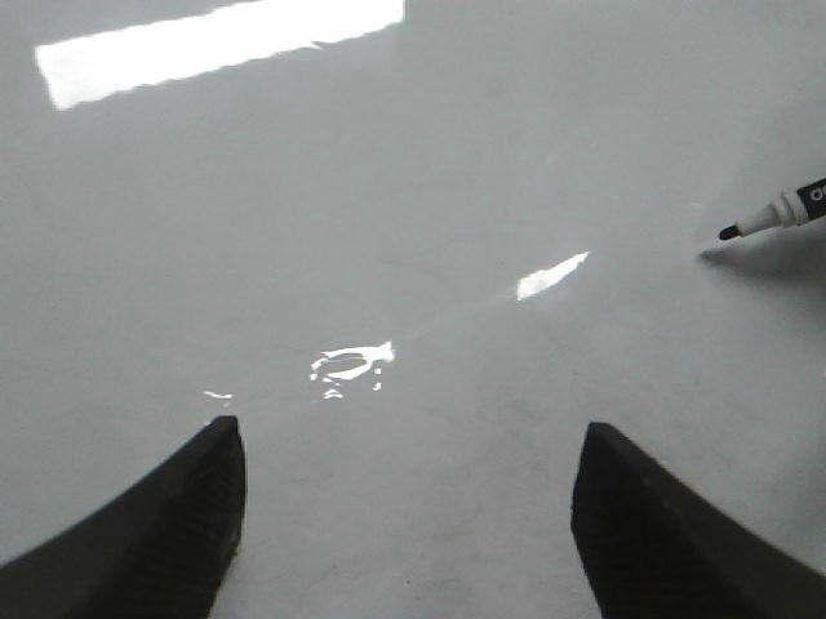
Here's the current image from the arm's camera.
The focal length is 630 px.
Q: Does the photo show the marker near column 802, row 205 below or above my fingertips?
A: above
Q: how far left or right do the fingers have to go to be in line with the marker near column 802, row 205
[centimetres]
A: right 15.5 centimetres
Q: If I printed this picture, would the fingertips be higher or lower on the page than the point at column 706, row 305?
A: lower
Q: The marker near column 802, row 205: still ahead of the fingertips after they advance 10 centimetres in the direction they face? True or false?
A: true
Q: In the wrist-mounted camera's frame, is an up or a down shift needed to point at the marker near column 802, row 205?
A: up
